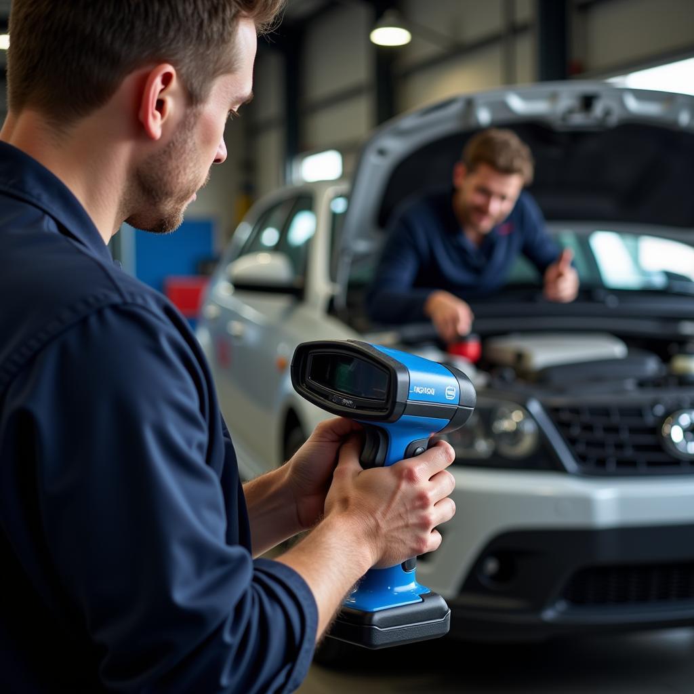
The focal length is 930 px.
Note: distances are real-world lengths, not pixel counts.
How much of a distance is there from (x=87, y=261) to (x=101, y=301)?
0.20 feet

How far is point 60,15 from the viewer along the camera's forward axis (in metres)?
0.85

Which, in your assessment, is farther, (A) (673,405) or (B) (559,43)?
(B) (559,43)

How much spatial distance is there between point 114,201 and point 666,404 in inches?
73.3

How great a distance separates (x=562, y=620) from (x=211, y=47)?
178 centimetres

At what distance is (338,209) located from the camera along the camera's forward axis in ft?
12.1

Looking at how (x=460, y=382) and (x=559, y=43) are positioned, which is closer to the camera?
(x=460, y=382)

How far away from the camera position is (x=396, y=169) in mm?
3199

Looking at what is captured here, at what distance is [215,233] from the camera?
1809 centimetres

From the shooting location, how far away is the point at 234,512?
3.04ft

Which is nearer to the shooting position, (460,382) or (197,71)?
(197,71)

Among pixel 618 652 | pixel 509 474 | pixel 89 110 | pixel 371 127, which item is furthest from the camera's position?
pixel 371 127

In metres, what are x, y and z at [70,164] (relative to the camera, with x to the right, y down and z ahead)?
(-0.26, -0.17, 0.87)

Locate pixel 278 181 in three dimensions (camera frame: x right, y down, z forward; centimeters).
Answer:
(-121, -292, 1645)

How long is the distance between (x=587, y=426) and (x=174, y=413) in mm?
1806

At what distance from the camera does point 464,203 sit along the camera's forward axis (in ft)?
10.2

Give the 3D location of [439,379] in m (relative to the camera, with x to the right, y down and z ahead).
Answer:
(0.11, 0.04, 1.07)

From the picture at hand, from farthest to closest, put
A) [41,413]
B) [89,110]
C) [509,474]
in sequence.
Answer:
[509,474], [89,110], [41,413]

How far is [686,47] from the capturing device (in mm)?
7910

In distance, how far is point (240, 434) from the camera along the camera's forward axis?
3955 millimetres

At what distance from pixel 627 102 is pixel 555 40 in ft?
20.3

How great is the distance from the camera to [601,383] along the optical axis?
8.43 ft

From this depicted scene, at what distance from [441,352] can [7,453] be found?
7.57 feet
